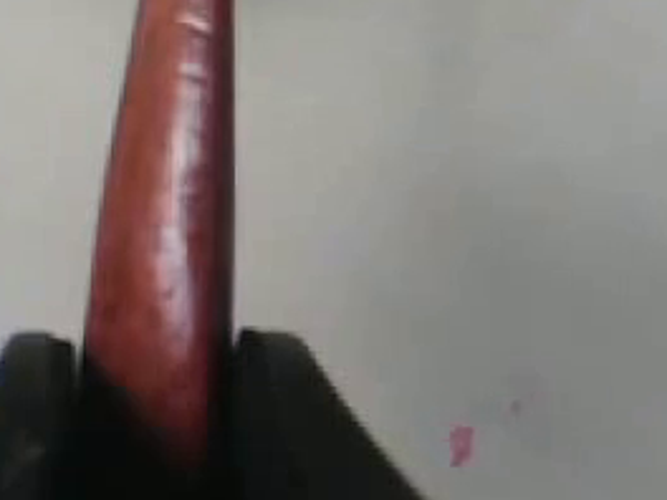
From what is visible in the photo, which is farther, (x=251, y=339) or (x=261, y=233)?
(x=261, y=233)

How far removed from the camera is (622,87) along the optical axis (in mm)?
281

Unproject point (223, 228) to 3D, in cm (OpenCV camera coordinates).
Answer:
(-0.9, -0.2, 10.4)

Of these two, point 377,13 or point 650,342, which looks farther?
point 650,342

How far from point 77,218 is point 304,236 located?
0.051 meters

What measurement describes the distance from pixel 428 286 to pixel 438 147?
0.036 metres

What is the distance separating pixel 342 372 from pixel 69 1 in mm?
116

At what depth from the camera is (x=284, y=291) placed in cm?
27.0

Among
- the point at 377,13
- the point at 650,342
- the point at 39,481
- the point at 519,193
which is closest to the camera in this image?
the point at 39,481

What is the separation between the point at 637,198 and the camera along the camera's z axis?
0.988 feet

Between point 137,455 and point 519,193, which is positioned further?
point 519,193

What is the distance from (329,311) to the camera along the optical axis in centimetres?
27.9

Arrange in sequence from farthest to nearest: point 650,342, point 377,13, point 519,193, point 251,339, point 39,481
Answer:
point 650,342 > point 519,193 > point 377,13 > point 251,339 > point 39,481

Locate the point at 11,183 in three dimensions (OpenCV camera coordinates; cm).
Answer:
(-5.9, -1.2, 22.6)

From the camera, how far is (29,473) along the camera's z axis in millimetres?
89

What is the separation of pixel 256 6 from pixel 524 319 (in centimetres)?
11.5

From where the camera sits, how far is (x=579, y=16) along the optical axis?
26.4 cm

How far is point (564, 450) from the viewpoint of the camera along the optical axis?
340 millimetres

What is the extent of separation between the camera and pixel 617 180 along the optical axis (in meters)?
0.295

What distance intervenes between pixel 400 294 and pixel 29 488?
7.91 inches

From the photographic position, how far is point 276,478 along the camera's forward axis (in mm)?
92

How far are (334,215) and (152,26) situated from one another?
0.163m

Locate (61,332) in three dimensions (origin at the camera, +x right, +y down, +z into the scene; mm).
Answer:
(-54, 17, 249)
